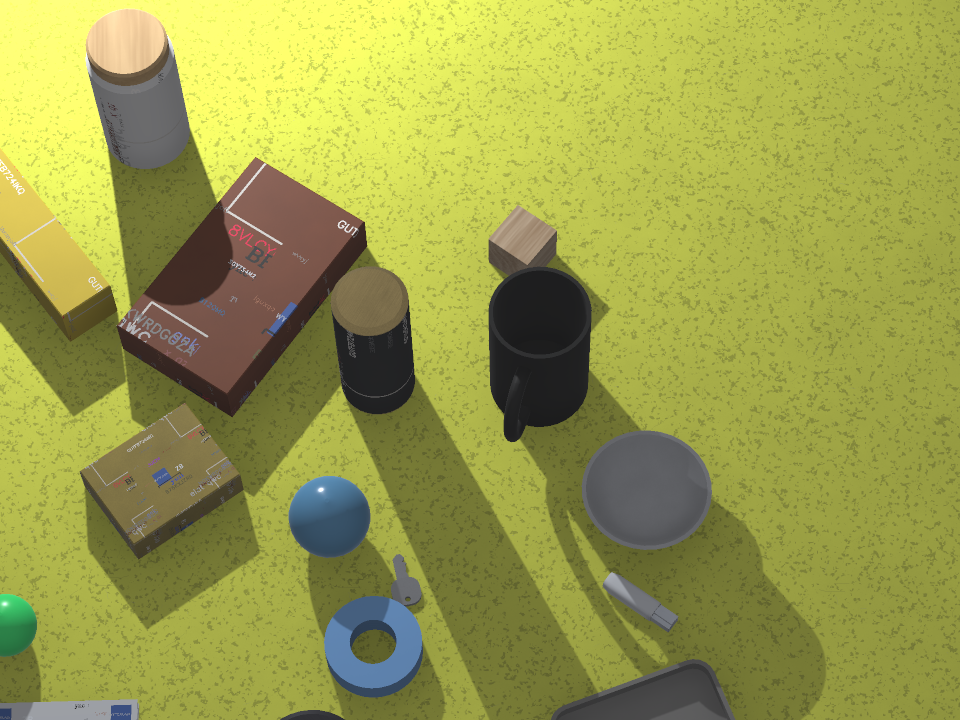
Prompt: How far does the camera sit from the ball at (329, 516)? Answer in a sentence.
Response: From the lens, the ball at (329, 516) is about 1.89 metres away.

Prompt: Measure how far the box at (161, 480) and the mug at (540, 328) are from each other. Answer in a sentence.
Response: The mug at (540, 328) lies at a distance from the box at (161, 480) of about 0.29 metres.

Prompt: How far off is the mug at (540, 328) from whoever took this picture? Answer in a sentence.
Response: The mug at (540, 328) sits 1.99 metres from the camera.

